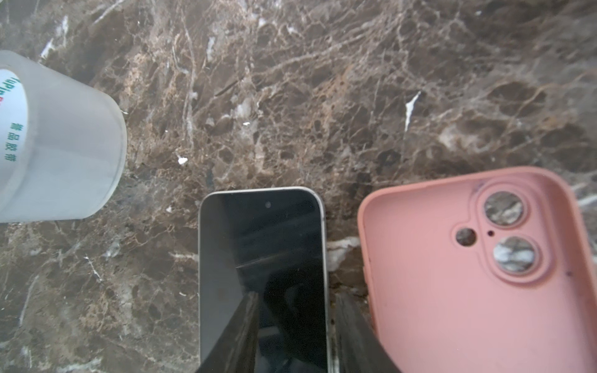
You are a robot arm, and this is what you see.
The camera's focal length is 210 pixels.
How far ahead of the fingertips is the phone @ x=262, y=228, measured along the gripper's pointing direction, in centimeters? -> 2.9 cm from the fingertips.
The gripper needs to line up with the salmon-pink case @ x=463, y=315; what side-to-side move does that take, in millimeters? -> Around 71 mm right.
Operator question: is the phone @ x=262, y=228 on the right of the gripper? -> Nope.
